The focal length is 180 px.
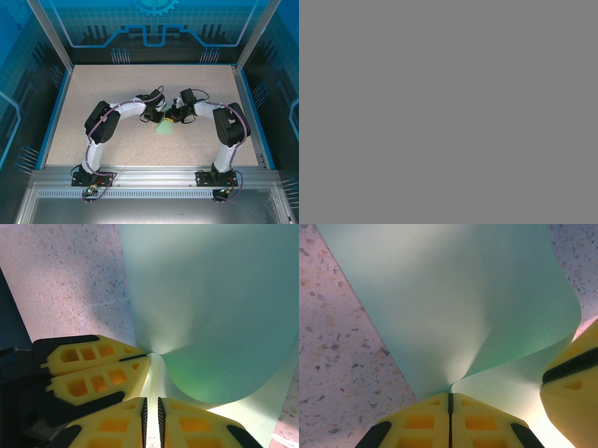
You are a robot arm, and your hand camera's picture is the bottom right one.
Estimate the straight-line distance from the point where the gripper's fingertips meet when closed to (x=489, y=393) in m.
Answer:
0.02

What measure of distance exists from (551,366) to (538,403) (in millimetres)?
49

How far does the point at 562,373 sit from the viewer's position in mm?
67

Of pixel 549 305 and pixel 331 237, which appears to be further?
pixel 549 305

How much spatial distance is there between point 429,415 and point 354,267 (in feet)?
0.22

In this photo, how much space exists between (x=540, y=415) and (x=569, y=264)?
88mm

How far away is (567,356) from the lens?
0.07 metres

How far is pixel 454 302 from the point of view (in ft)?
0.28

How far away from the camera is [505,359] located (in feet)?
0.32

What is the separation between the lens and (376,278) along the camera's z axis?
0.08m

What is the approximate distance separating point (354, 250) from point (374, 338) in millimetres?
37

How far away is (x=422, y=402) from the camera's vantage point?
7.7cm

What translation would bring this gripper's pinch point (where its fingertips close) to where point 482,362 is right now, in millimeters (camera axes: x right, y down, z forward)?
(17, -20, 3)

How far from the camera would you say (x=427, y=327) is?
0.281 feet

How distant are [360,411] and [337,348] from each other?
3.2 cm

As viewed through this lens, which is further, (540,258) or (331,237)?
(540,258)

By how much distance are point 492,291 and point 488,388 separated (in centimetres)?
5.1

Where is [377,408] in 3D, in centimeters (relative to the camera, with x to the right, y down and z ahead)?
(-3.4, 3.5, 8.8)

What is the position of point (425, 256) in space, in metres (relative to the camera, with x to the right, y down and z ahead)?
(-0.010, -0.035, 0.080)

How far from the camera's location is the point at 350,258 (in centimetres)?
7.4

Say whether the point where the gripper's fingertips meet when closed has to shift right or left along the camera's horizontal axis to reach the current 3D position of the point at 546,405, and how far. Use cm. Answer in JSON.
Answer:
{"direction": "right", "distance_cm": 3.3}

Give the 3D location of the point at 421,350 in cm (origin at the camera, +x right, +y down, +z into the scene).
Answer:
(-1.3, 0.7, 8.7)

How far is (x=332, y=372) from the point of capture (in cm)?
8.0
